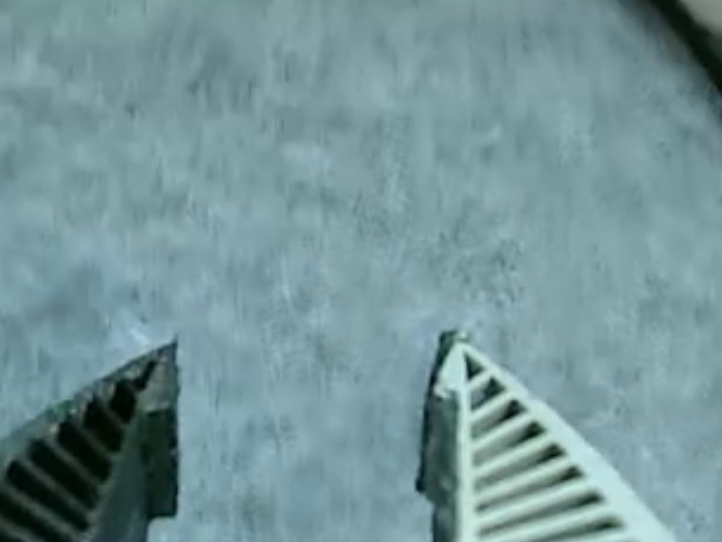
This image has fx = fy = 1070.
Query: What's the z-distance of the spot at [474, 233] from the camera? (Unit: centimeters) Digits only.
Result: 22.0
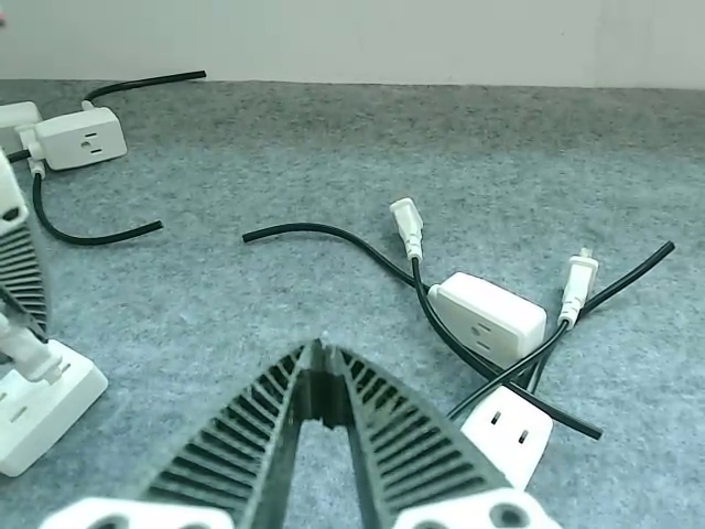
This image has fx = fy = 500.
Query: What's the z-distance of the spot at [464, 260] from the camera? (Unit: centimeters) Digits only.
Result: 27.6
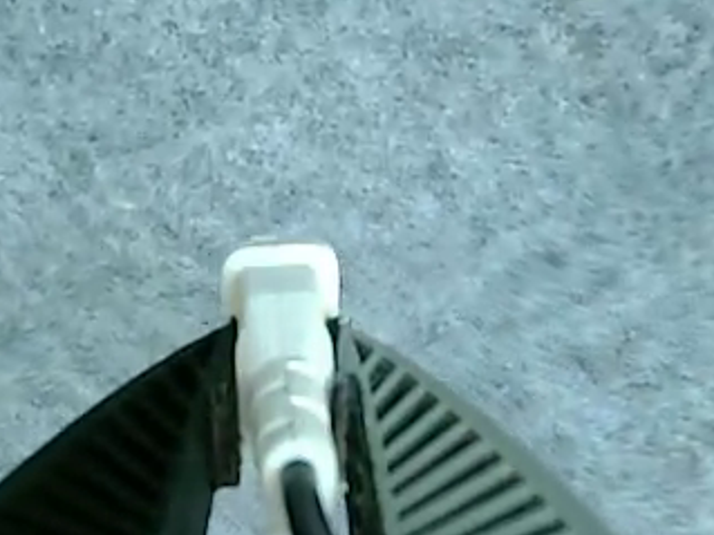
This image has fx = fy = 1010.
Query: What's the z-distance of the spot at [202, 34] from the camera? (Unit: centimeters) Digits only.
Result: 15.0
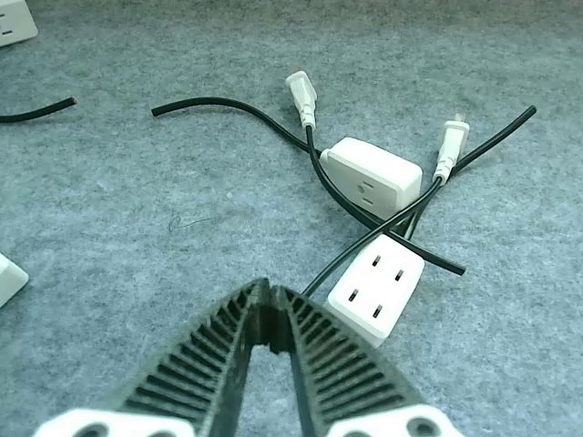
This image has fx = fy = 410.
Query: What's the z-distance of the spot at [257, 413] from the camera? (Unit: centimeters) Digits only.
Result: 16.5
